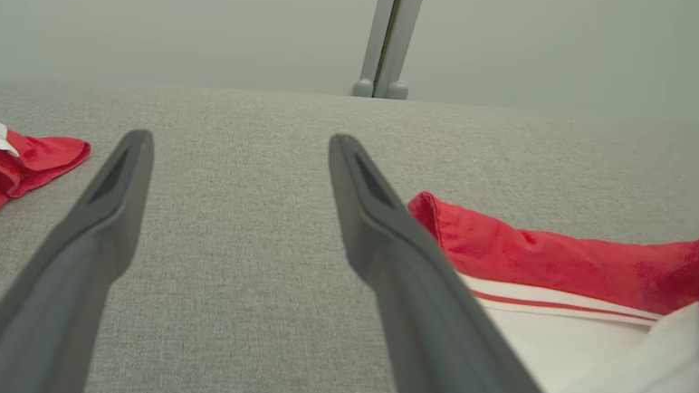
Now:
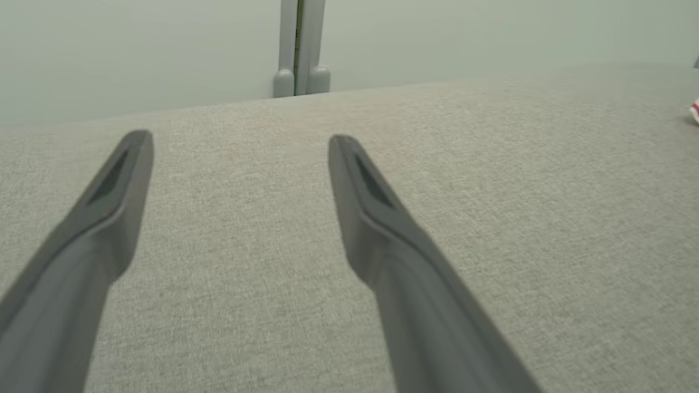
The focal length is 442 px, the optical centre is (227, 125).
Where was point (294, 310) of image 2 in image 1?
hidden
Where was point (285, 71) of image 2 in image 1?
[366, 81]
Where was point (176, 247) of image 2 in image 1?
[276, 179]
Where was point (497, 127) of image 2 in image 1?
[551, 148]
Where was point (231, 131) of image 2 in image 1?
[321, 112]
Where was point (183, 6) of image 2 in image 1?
[285, 8]
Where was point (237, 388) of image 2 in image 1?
[316, 265]
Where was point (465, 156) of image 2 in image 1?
[517, 164]
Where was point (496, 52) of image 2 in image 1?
[578, 97]
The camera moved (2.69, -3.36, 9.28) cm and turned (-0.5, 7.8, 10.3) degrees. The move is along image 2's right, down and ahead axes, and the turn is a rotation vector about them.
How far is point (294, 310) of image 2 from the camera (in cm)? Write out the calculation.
In image 1: hidden, so can't triangulate
Estimated depth ≈ 21.2 cm
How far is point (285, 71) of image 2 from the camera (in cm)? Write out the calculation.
In image 1: (366, 81)
Lens distortion: small
Corrected for the turn = (366, 81) rotated by (0.5, -7.8, -10.3) degrees = (293, 60)
Disparity in y = 60 - 71 = -11 px
Pixels from centre = 60 - 125 = -65 px
Depth = (focal length * move down - pixels from centre * move ahead) / disparity = (442 * (-3.36) - (-65) * 9.28) / (-11) = (-1485.12 - (-603.2)) / (-11) = -881.92 / (-11) = 80.2 cm
